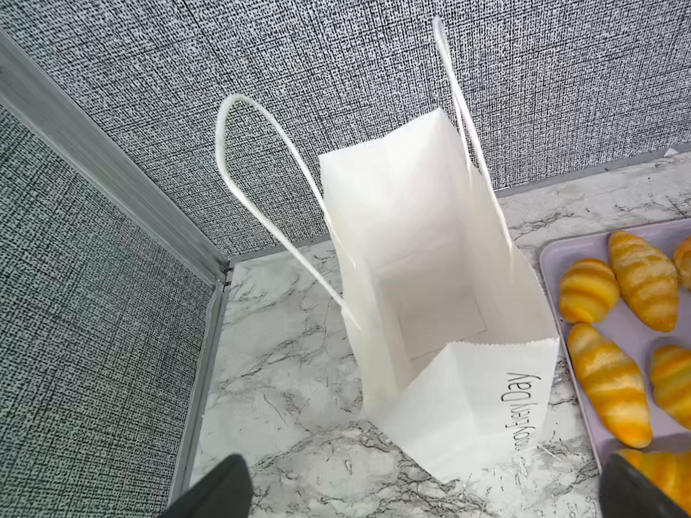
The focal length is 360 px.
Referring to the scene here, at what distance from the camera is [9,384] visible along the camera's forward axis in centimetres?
43.0

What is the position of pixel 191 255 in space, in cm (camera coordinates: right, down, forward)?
(-25.5, -0.3, 68.7)

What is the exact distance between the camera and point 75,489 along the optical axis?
0.454 m

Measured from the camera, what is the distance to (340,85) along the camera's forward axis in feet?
1.625

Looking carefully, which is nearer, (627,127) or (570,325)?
(570,325)

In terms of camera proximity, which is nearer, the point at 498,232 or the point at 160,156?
the point at 498,232

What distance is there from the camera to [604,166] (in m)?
0.524

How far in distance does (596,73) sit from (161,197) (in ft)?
2.196

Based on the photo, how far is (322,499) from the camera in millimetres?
417

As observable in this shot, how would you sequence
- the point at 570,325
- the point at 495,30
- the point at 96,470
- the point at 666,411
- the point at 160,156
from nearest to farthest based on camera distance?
the point at 666,411
the point at 570,325
the point at 495,30
the point at 96,470
the point at 160,156

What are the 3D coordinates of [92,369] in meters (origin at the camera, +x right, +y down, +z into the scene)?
(-0.297, 0.127, 0.505)

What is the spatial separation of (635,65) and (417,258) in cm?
41.6

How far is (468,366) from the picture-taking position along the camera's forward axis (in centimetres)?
18.7

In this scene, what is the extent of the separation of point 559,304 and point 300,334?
369 mm

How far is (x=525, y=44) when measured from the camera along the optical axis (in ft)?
1.439

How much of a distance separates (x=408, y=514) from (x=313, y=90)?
498 millimetres

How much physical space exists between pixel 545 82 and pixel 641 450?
0.453 metres

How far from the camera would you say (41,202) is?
1.653 ft

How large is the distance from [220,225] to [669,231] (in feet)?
2.332

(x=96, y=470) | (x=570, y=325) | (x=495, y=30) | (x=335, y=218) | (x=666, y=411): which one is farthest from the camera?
(x=96, y=470)

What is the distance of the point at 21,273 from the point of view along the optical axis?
18.33 inches

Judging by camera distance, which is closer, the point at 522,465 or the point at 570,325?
the point at 522,465

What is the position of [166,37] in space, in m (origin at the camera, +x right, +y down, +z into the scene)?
(-0.194, -0.234, 0.464)
